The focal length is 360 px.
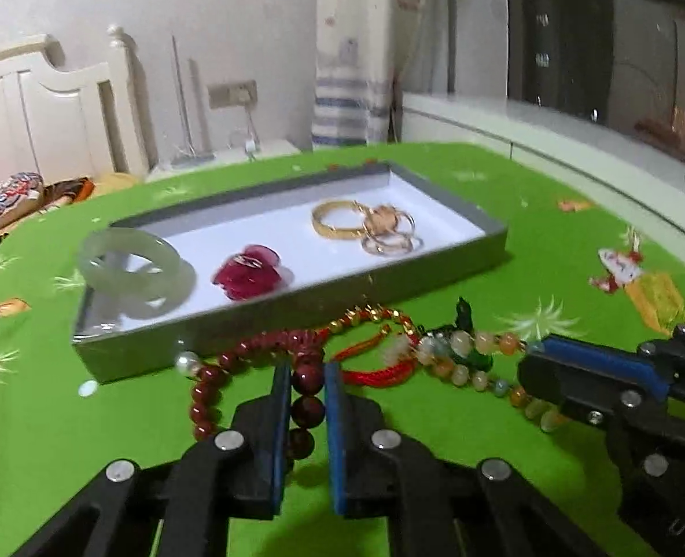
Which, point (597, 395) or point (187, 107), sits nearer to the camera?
point (597, 395)

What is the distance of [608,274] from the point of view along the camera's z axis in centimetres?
24.8

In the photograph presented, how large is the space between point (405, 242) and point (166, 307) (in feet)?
0.604

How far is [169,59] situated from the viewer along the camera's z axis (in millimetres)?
973

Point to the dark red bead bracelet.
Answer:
[252, 361]

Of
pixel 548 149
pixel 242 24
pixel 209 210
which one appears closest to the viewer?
pixel 209 210

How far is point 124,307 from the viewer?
0.219 metres

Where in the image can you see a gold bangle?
(336, 219)

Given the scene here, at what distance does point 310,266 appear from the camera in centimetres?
25.7

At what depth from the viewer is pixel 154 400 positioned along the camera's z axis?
16.1 cm

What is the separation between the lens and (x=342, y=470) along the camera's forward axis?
0.071 meters

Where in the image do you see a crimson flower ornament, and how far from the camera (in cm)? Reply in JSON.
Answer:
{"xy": [252, 271], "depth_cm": 21.5}

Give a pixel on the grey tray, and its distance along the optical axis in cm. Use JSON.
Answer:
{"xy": [310, 303], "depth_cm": 19.5}

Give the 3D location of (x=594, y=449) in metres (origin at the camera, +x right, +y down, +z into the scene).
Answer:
(0.127, 0.082, 0.128)

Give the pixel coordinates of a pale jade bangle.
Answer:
(136, 271)

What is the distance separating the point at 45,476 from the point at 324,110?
1.080 m

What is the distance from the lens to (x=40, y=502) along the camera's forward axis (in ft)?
0.320

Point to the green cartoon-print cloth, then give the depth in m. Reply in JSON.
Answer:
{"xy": [21, 425], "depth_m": 0.130}

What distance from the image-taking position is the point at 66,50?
0.783 meters

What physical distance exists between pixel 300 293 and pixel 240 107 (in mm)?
1215

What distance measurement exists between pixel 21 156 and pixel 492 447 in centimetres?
155.7

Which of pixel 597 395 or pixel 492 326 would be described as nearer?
pixel 597 395

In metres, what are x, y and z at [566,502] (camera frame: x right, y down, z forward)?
(0.100, 0.095, 0.109)
